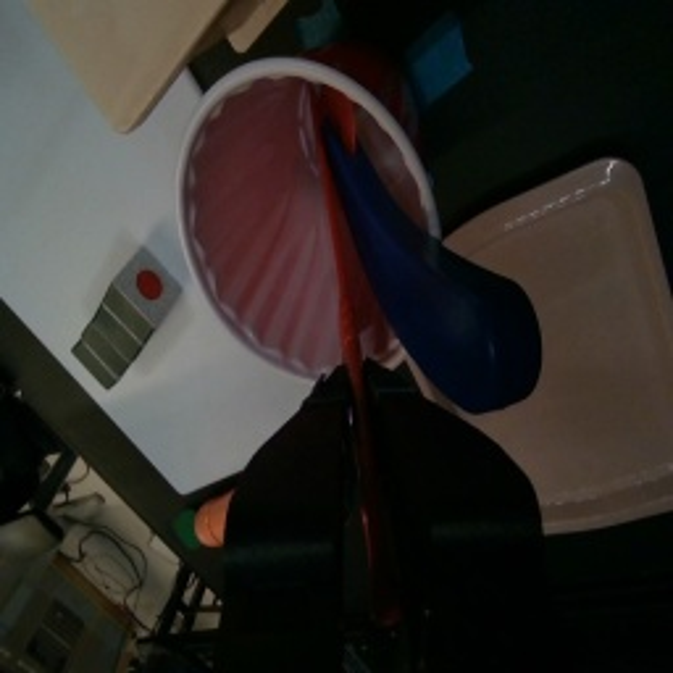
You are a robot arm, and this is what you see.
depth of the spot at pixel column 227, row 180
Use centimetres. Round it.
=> 18 centimetres
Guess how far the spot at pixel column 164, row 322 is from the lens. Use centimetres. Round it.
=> 35 centimetres
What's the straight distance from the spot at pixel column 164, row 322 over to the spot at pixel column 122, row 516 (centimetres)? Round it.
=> 135 centimetres
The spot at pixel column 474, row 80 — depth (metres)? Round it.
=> 0.21 metres
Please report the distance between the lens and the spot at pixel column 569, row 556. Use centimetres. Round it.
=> 38 centimetres
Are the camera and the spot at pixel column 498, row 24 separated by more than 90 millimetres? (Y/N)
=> Y
